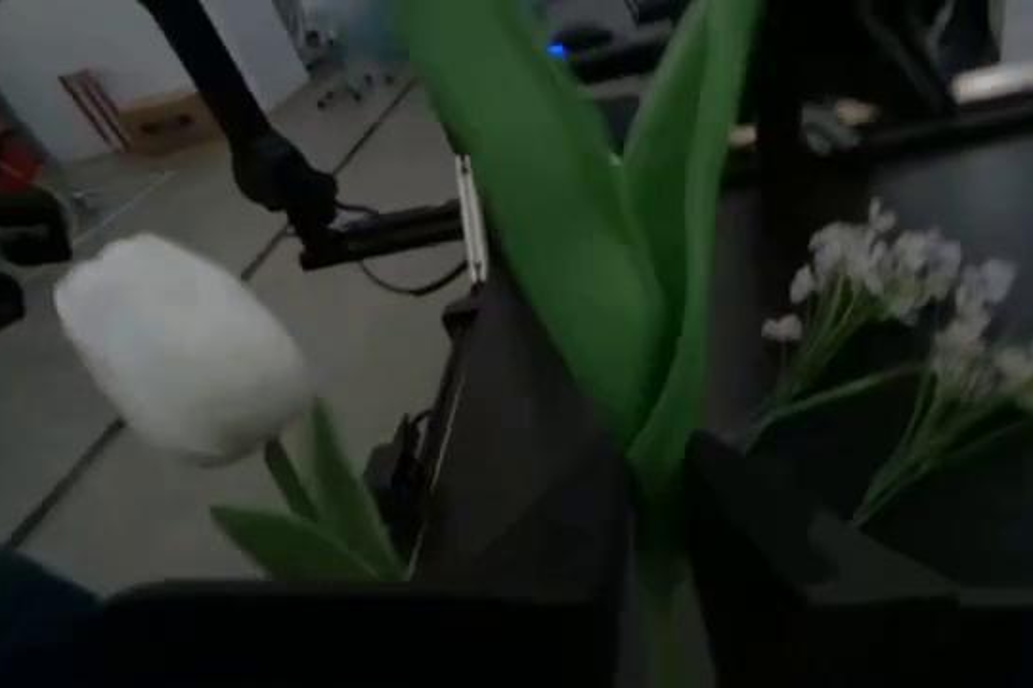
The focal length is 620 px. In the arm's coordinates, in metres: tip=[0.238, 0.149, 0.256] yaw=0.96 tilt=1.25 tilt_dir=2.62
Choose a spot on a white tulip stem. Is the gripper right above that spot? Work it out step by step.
White tulip stem: at (639, 287)
Going straight down, the gripper lands at: (658, 451)
Offset right in the picture ≈ 0.003 m
Offset up in the picture ≈ 0.015 m
Picture right, in the arm's axes = (cos(yaw), sin(yaw)) = (cos(0.96), sin(0.96)) = (0.574, 0.819)
Picture up, in the arm's axes = (-sin(yaw), cos(yaw)) = (-0.819, 0.574)
Move = offset right × picture right + offset up × picture up = 0.003 × (0.574, 0.819) + 0.015 × (-0.819, 0.574) = (-0.011, 0.011) m
New position = tip + move = (0.238, 0.149) + (-0.011, 0.011) = (0.227, 0.160) m
Length of the move = √((-0.011)² + 0.011²) = 0.016 m
Lined up (within 0.02 m)? 0.016 < 0.02, so yes
